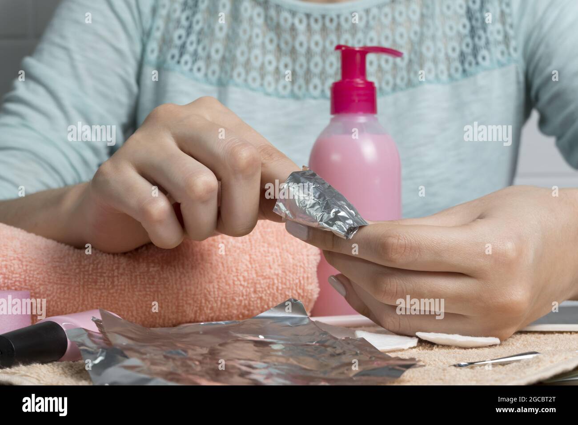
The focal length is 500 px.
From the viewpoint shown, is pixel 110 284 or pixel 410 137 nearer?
pixel 110 284

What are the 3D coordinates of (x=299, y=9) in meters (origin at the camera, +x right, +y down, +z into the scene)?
(0.01, -0.29, 0.72)

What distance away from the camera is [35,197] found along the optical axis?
0.47 meters

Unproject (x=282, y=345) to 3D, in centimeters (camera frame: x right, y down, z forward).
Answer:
(0, 7, 26)

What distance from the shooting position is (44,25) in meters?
0.87

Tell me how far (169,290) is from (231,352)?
6.0 inches

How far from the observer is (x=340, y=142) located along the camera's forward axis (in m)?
0.42

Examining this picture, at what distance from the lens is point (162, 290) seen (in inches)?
15.1

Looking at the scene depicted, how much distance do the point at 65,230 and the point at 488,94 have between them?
618 millimetres

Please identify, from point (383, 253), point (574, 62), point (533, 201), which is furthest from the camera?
point (574, 62)

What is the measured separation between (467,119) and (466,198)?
12cm

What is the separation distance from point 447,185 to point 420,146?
0.23 ft

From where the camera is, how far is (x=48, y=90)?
70cm

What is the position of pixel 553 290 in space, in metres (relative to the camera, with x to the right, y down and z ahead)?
(0.19, 0.06, 0.36)

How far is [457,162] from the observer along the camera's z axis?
2.46 ft

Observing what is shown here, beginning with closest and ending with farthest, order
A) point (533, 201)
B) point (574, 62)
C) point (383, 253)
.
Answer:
point (383, 253)
point (533, 201)
point (574, 62)

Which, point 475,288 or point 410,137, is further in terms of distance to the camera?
point 410,137

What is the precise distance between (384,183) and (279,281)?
0.12 m

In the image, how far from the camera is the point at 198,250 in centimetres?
41

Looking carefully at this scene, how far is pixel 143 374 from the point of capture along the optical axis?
204 mm

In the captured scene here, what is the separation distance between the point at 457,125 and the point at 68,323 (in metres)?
0.63

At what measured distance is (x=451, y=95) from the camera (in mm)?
753
